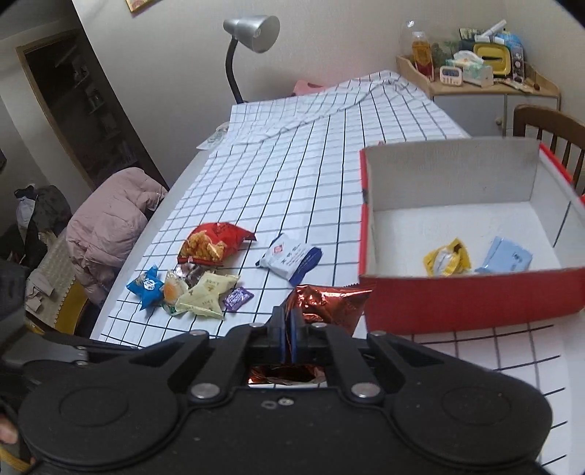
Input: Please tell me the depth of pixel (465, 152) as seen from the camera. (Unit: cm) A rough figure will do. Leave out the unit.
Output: 29
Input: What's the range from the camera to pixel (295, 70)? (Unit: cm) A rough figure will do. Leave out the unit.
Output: 92
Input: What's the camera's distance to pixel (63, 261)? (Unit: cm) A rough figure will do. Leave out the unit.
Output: 140
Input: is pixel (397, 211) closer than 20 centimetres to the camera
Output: nope
